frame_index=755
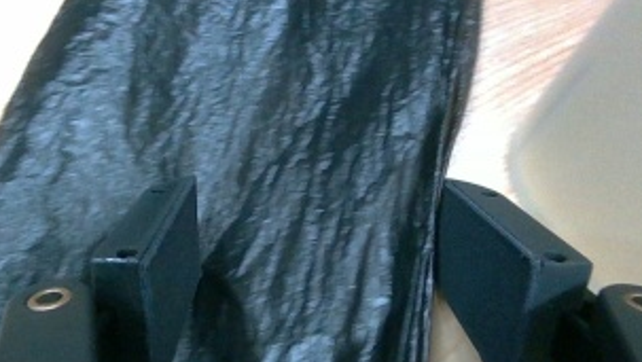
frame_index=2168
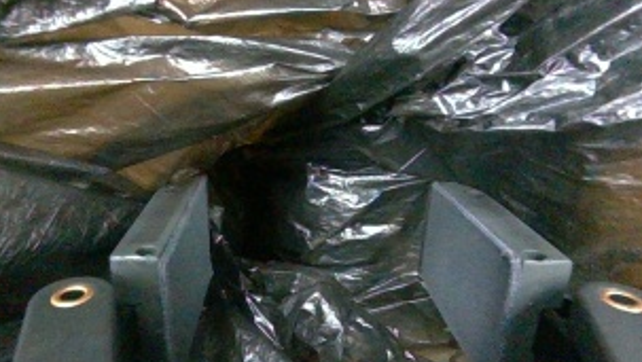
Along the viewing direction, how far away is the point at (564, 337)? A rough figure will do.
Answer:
3 in
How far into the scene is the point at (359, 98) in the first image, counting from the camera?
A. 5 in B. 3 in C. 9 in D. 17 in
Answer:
A
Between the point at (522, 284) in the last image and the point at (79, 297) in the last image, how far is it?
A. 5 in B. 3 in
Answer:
B
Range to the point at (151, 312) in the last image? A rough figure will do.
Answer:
3 in
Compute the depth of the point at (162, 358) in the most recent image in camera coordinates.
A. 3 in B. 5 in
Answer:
A
